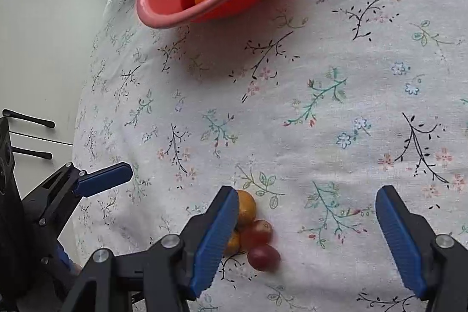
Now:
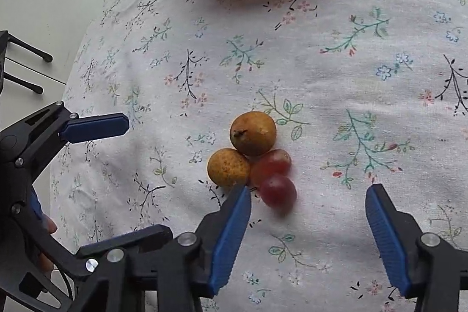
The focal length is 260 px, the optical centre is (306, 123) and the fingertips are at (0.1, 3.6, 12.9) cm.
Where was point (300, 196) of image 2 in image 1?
[284, 256]
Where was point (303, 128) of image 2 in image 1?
[278, 198]
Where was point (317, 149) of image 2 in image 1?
[292, 216]
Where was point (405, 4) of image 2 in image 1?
[361, 59]
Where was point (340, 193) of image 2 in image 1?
[317, 252]
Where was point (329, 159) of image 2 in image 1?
[304, 224]
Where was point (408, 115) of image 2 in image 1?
[369, 182]
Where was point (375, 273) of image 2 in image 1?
out of view
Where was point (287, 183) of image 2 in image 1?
[268, 252]
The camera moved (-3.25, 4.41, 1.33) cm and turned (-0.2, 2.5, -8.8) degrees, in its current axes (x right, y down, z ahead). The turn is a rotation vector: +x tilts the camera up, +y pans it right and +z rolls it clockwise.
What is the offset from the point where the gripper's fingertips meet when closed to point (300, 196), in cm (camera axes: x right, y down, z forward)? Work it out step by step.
Match in image 1: (284, 256)
Lens distortion: too large to triangulate
Depth ≈ 14.8 cm
Right of the camera = (x - centre x) · depth / focal length = (300 - 306) · 14.8 / 260 = -0.3 cm
Down from the camera = (y - centre y) · depth / focal length = (196 - 123) · 14.8 / 260 = 4.2 cm
From the fingertips = (right, down, depth) - fingertips = (-0.3, 4.2, 14.8) - (0.1, 3.6, 12.9) = (-0.4, 0.6, 1.9) cm
Is that point where the fingertips would close? no
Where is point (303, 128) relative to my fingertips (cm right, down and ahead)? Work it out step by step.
Match in image 1: (278, 198)
Lens distortion: small
With the camera's turn undone = (278, 198) rotated by (0.2, -2.5, 8.8) degrees = (255, 191)
Shift in y = 191 - 128 = 63 px
Pixels from centre = 191 - 123 = 68 px
Depth = (focal length · move down - pixels from centre · move ahead) / shift = (260 · 4.41 - 68 · 1.33) / 63 = (1146.6 - 90.44) / 63 = 1056.16 / 63 = 16.8 cm
Right of the camera = (x - centre x) · depth / focal length = (303 - 306) · 16.8 / 260 = -0.2 cm
Down from the camera = (y - centre y) · depth / focal length = (128 - 123) · 16.8 / 260 = 0.3 cm
From the fingertips = (right, down, depth) - fingertips = (-0.2, 0.3, 16.8) - (0.1, 3.6, 12.9) = (-0.3, -3.3, 3.9) cm
Is that point where the fingertips would close? no
